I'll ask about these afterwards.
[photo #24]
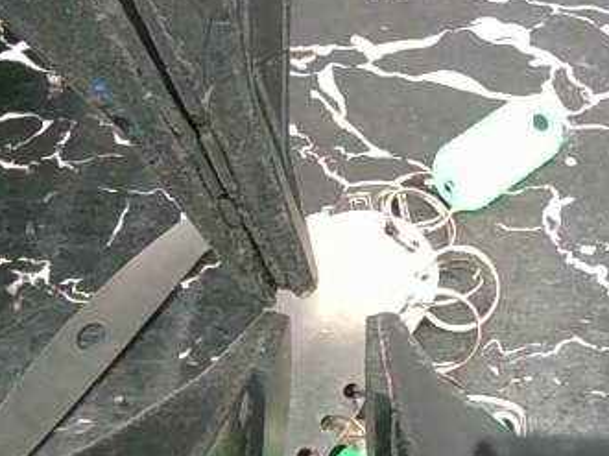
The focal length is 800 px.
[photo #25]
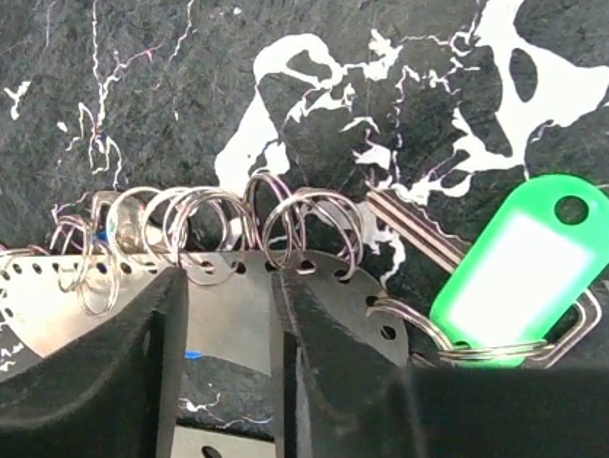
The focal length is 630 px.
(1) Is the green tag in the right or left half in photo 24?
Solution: right
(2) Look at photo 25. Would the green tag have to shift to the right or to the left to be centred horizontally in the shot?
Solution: left
